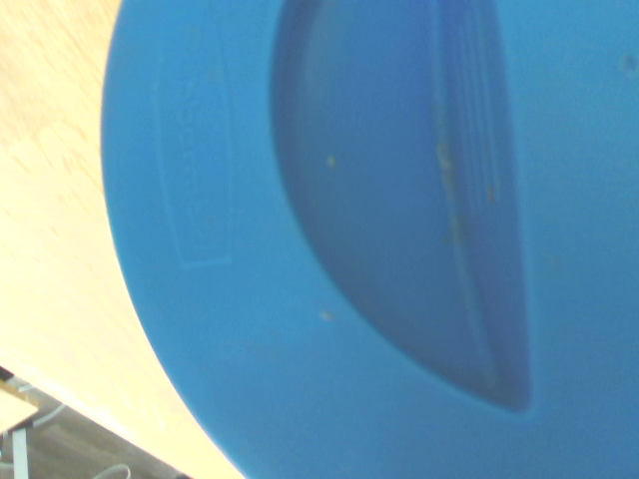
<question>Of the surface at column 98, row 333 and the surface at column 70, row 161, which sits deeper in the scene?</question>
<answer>It would be the surface at column 98, row 333.</answer>
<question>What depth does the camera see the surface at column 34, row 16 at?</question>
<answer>It's roughly 10.9 inches from the lens.</answer>
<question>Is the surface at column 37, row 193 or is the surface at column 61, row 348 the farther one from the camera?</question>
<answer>The surface at column 61, row 348 is the farther one.</answer>
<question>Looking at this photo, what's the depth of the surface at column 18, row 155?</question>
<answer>That's 12.7 inches.</answer>
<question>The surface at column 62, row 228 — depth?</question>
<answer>It's 14.3 inches away.</answer>
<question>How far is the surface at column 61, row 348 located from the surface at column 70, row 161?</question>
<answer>Around 6.5 inches.</answer>
